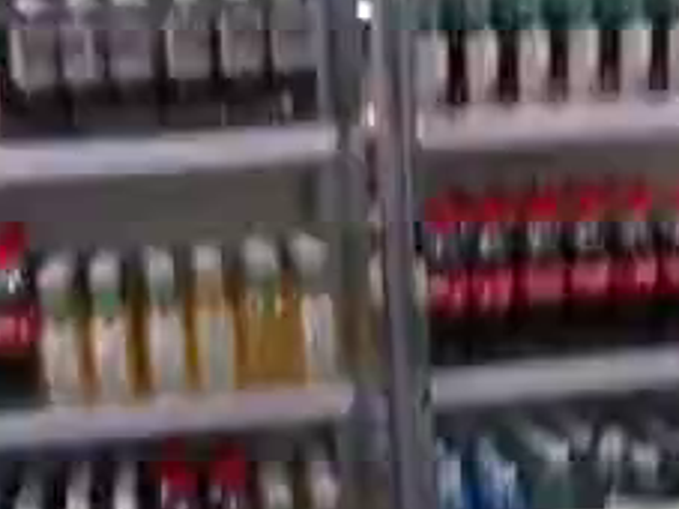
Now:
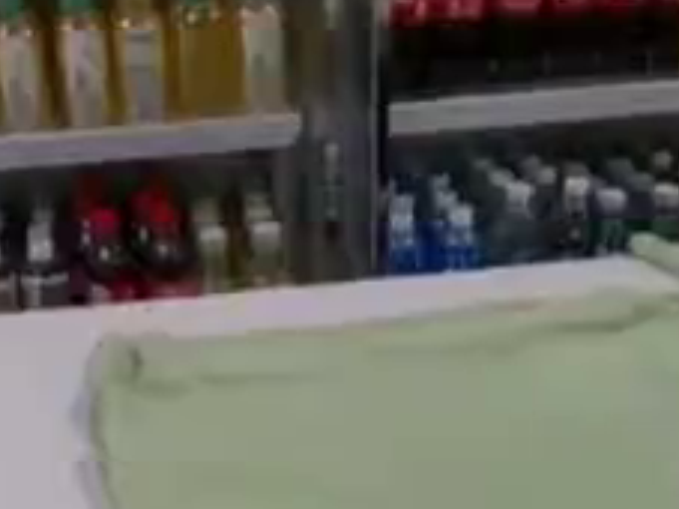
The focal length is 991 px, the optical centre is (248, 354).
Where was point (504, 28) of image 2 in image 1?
[532, 311]
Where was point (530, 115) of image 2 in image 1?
[564, 383]
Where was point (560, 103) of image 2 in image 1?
[588, 373]
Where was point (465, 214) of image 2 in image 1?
[508, 469]
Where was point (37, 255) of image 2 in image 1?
out of view
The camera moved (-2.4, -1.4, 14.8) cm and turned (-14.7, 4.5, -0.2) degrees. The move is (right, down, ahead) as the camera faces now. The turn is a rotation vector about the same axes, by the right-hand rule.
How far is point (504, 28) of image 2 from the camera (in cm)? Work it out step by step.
Same point in image 1: (532, 311)
Lens distortion: small
With the camera's turn undone = (532, 311) rotated by (14.7, -4.5, 0.2) degrees = (460, 52)
Parallax in x = 460 - 504 = -44 px
Pixels from centre = 460 - 248 = 212 px
Depth = (focal length × move right - pixels from centre × move ahead) / parallax = (991 × (-2.4) - 212 × 14.8) / (-44) = (-2378.4 - 3137.6) / (-44) = -5516 / (-44) = 125.4 cm
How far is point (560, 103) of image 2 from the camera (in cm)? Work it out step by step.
Same point in image 1: (588, 373)
Lens distortion: small
With the camera's turn undone = (588, 373) rotated by (14.7, -4.5, 0.2) degrees = (511, 118)
Parallax in x = 511 - 560 = -49 px
Pixels from centre = 511 - 248 = 263 px
Depth = (focal length × move right - pixels from centre × move ahead) / parallax = (991 × (-2.4) - 263 × 14.8) / (-49) = (-2378.4 - 3892.4) / (-49) = -6270.8 / (-49) = 128.0 cm
